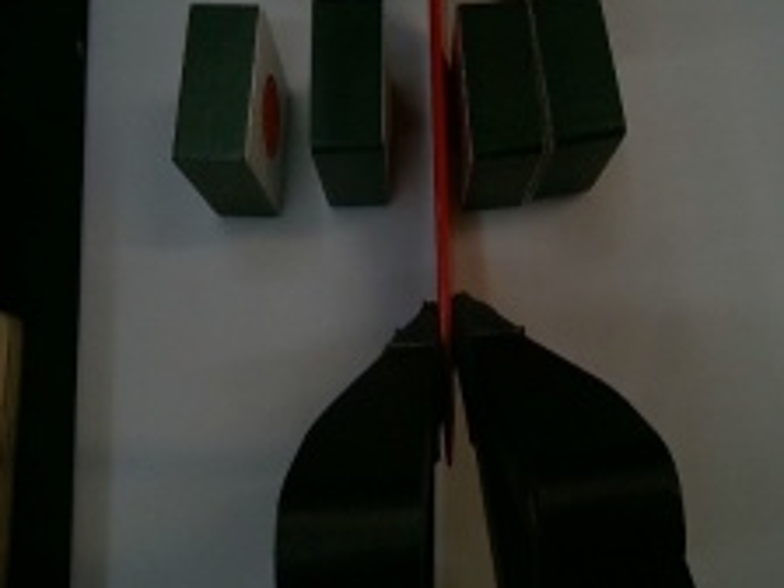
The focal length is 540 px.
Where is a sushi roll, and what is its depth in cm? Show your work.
Pixel: (348, 99)
Edge pixels: (314, 103), (384, 100)
Span in pixels = √((384 − 314)² + (103 − 100)²) = 70 px
Physical span ≈ 2.0 cm
Distance from the camera = focal length × physical span ÷ span in pixels = 540 × 2.0 ÷ 70 = 15.4 cm
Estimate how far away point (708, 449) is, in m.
0.171
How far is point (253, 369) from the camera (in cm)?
17.4
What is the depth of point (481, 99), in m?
0.150
